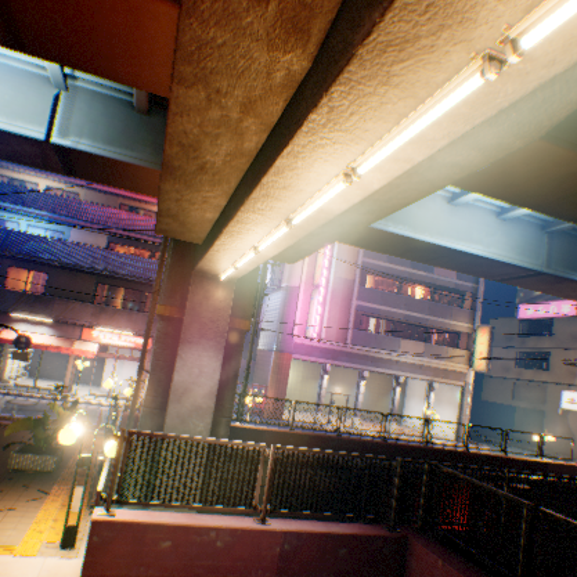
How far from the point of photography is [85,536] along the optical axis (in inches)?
308

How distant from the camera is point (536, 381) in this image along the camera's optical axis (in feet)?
131

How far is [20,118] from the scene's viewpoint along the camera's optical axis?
981 centimetres

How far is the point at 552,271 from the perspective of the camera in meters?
14.2

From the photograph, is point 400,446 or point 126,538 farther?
point 400,446

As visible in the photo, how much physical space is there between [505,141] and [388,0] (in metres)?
3.27

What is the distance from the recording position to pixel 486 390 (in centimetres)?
4509

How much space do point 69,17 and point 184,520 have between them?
7384mm

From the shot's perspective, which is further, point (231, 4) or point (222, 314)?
point (222, 314)

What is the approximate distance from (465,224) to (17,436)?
15294mm

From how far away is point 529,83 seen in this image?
3781 millimetres

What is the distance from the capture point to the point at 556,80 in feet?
16.1

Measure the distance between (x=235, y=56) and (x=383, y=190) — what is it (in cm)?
369

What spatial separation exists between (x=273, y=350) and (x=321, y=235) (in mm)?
20132

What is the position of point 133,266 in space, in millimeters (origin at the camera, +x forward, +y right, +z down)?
(26833, -9493, -1289)

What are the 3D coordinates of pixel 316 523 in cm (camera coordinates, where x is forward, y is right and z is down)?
(762, 48, 417)

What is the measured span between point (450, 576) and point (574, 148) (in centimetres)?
705

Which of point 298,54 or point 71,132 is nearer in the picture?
point 298,54

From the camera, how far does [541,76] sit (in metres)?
3.68

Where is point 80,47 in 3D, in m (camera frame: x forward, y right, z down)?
(6.53, -3.02, -3.47)

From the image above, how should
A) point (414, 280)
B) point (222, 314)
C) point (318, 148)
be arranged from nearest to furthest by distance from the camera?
point (318, 148) → point (222, 314) → point (414, 280)

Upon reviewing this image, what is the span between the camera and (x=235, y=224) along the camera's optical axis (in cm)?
891

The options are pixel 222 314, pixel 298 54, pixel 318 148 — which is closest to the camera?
pixel 298 54
